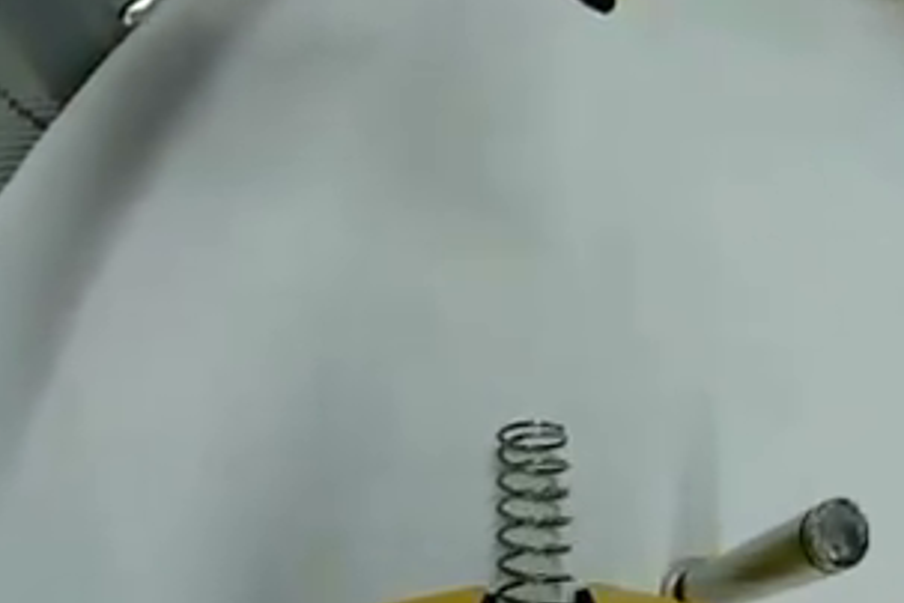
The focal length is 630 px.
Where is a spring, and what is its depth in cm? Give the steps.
Location: (532, 508)
Edges: (496, 541), (571, 541)
Span in pixels = 571 − 496 = 75 px
Real span ≈ 1.6 cm
Depth = focal length × real span ÷ span in pixels = 630 × 1.6 ÷ 75 = 13.4 cm
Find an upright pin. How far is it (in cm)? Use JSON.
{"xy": [765, 562], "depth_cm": 9.1}
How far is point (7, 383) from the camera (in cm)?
12.9
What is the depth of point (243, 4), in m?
0.234
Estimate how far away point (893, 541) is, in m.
0.137
